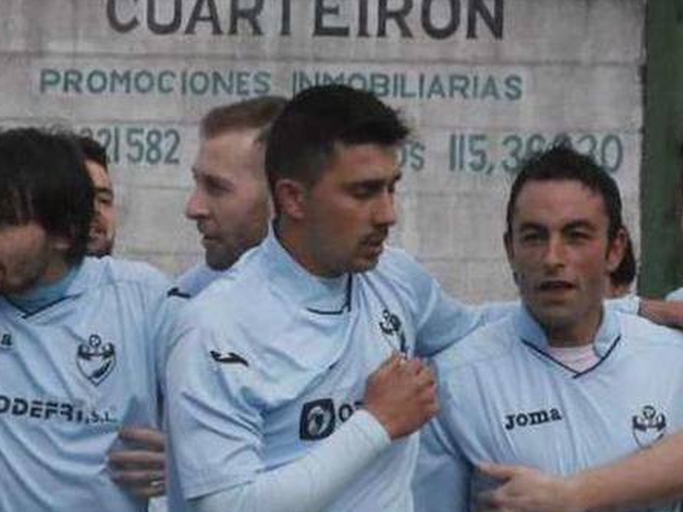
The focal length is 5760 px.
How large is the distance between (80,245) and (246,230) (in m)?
1.39

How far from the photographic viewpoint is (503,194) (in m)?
20.4

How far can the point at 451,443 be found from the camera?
33.9ft

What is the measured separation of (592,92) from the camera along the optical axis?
799 inches

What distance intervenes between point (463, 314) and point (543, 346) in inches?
18.0

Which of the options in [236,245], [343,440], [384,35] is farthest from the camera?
[384,35]

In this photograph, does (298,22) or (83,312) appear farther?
(298,22)

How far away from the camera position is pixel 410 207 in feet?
66.9

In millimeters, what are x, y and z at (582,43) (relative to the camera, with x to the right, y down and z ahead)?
(850, -748, 20289)

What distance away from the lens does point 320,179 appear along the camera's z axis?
992cm

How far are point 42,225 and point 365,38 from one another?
32.5ft

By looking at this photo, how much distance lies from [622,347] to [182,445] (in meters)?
1.15

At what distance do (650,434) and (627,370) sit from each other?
0.17m

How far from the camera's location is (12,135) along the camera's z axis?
10.7 metres

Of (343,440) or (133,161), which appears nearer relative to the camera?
(343,440)

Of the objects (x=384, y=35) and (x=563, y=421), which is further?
(x=384, y=35)

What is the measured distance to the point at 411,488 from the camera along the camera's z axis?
1024 cm

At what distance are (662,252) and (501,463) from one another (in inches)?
589

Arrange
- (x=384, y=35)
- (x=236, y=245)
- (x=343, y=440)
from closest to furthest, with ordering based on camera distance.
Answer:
1. (x=343, y=440)
2. (x=236, y=245)
3. (x=384, y=35)

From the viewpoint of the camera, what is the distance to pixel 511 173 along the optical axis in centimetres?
2035

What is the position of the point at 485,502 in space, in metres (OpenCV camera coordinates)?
(0.25, 0.43, 10.10)

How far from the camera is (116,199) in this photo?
2039 cm

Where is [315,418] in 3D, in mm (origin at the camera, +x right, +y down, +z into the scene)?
(-44, 275, 9790)
